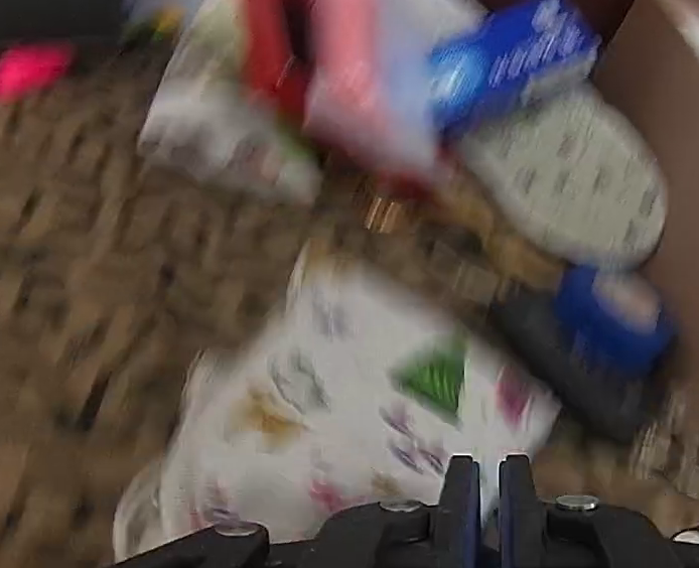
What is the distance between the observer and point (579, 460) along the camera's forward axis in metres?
0.29

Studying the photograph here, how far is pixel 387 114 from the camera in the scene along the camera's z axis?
33.2cm

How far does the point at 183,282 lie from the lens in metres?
0.29

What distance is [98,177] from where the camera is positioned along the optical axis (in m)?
0.32

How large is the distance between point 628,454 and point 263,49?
9.18 inches

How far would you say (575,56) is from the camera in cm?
38.4

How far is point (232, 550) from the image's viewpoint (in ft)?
0.31

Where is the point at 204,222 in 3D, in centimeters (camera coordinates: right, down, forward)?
(-6.3, -2.7, 32.1)

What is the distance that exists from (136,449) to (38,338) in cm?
5.6

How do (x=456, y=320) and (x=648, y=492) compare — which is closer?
(x=648, y=492)

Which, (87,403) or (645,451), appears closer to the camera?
(87,403)

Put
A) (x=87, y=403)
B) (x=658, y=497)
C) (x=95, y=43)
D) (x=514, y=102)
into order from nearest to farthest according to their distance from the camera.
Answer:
(x=87, y=403) → (x=658, y=497) → (x=95, y=43) → (x=514, y=102)

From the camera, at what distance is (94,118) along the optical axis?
351 mm

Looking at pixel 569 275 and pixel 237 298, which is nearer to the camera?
pixel 237 298

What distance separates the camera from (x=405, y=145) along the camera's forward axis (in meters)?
0.34

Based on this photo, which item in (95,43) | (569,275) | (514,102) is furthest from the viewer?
(514,102)

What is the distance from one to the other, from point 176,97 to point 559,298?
196mm

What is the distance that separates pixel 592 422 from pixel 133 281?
0.632 ft

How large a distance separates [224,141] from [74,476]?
0.17 meters

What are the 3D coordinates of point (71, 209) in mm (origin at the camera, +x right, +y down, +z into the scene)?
(-118, -31, 299)

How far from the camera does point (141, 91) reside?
38.2cm

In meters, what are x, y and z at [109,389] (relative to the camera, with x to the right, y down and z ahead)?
(-0.082, 0.035, 0.244)

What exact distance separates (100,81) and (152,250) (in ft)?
0.45
